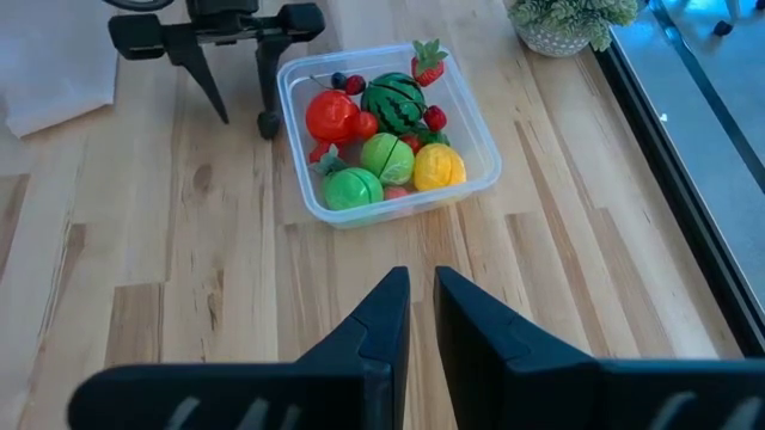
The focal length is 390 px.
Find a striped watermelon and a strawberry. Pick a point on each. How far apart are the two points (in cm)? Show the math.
Striped watermelon: at (395, 98), depth ≈ 37.7 cm
Strawberry: at (427, 62), depth ≈ 38.7 cm
Gap across the image ≈ 5.1 cm
Depth gap = 38.7 − 37.7 = 1.0 cm
Total distance = √(gap across the image² + depth gap²) = √(5.1² + 1.0²) = 5.2 cm
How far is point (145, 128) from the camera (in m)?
0.417
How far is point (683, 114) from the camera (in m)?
1.913
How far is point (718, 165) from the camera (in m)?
1.784
